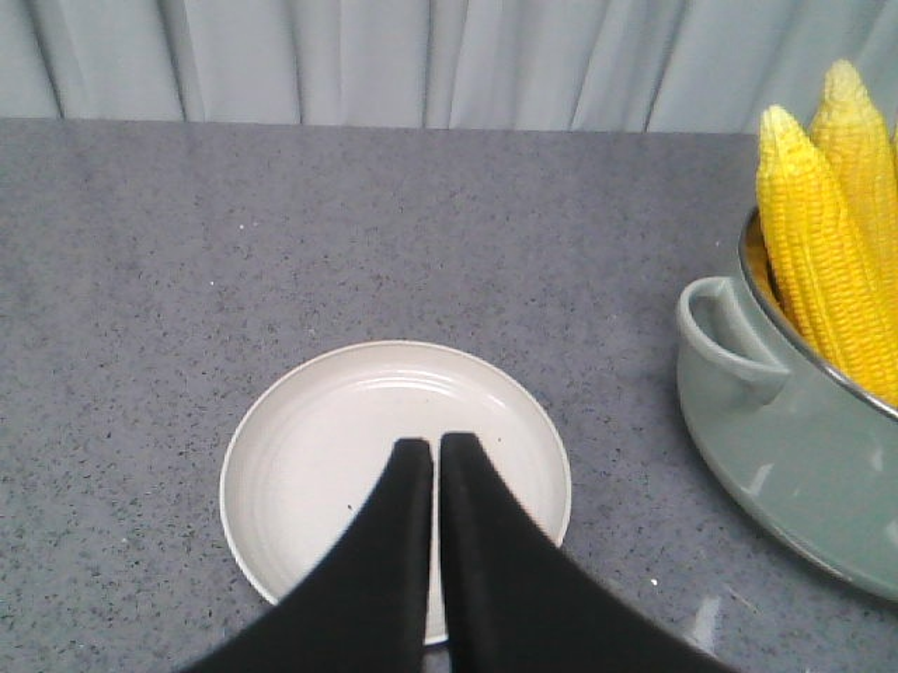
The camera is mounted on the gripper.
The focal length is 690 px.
Query: Would it be wrong to say the white plate at (x=310, y=449) is in the right half of the picture? Answer in JSON.
Result: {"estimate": "yes"}
Query: Someone directly in front of the camera, looking back at it, wants to face the white plate at (x=310, y=449). Should they turn left or right? Answer in JSON.
Result: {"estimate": "right"}
Query: Would a small leftward shift of the gripper, as seen by the wrist camera, take it away from or toward the corn? Answer in JSON.
Result: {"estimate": "away from"}
